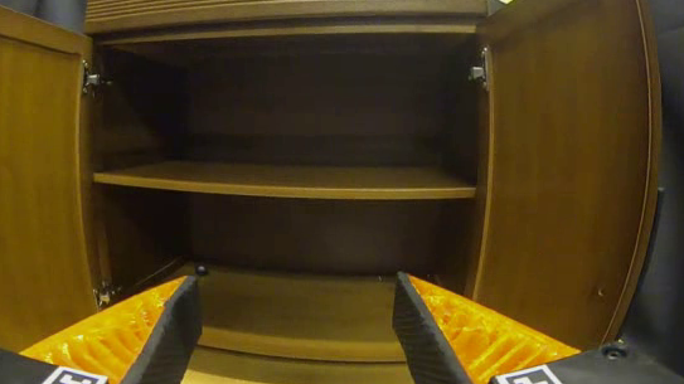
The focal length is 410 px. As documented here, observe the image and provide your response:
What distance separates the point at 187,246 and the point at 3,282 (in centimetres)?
56.0

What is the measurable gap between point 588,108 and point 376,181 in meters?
0.341

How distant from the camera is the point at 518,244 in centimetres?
39.8

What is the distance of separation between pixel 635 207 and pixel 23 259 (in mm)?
578

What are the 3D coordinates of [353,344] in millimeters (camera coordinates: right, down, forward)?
(23, 275, 603)

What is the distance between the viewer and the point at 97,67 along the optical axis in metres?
0.477

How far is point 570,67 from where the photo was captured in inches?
10.71

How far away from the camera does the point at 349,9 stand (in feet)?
1.421

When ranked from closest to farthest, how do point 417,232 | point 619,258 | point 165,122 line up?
point 619,258 → point 165,122 → point 417,232

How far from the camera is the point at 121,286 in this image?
611 mm

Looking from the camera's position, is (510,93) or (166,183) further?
(166,183)

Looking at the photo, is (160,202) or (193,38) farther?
(160,202)

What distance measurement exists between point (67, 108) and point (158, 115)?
0.265 m

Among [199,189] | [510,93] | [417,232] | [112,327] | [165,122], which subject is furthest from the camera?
[417,232]

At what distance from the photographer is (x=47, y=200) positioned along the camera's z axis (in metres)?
0.413

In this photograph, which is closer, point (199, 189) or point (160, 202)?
point (199, 189)

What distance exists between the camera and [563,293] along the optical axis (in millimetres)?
293

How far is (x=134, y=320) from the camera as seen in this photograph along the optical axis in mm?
112

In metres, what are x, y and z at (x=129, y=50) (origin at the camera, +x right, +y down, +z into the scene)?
(-0.336, -0.241, 0.539)

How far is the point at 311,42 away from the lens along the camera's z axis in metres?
0.508

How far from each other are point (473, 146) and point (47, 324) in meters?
0.633

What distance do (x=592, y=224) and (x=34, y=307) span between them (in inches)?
23.02

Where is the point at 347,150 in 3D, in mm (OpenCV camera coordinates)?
(11, -95, 820)
